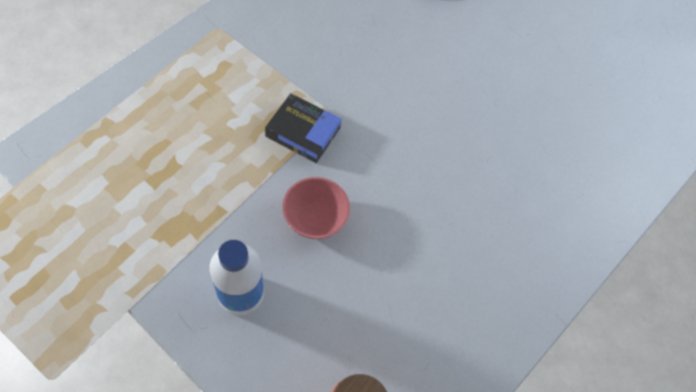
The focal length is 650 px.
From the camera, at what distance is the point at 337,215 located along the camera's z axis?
2.635 ft

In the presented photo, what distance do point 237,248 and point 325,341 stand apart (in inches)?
6.56

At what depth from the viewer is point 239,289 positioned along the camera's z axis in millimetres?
669

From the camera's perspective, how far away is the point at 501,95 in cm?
92.0

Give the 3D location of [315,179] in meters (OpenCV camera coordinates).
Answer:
(-0.039, -0.020, 0.800)

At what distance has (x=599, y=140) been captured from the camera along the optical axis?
89.9cm

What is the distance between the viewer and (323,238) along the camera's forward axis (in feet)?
2.524

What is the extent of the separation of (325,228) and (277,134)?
0.137 m

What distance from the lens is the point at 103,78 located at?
34.53 inches

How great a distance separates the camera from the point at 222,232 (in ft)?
2.593

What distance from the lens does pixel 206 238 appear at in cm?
78.5

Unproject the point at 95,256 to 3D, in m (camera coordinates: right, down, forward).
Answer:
(-0.297, 0.071, 0.762)

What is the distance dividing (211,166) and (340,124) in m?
0.177

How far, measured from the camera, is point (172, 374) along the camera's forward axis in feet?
5.115

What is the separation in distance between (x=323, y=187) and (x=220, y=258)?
0.202 meters

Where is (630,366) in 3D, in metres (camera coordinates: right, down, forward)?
(0.713, 0.431, 1.669)
